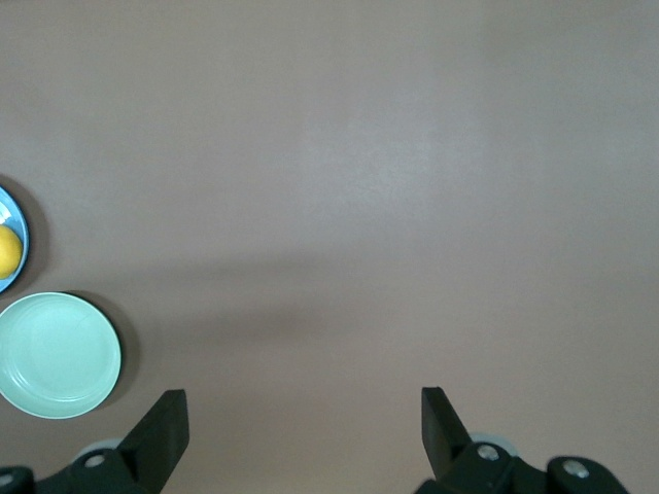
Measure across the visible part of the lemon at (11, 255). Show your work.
True span ≈ 6.5 cm
Edges: (11, 230), (11, 274)
Span in pixels = 274 - 230 = 44 px
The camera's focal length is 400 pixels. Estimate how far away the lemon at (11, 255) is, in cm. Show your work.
Depth = focal length · true span / span in pixels = 400 · 6.5 / 44 = 59.1 cm
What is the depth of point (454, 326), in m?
0.63
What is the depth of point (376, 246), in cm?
61.6
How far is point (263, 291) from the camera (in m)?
0.62
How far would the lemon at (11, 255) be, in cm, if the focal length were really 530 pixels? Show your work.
Depth = focal length · true span / span in pixels = 530 · 6.5 / 44 = 78.3 cm
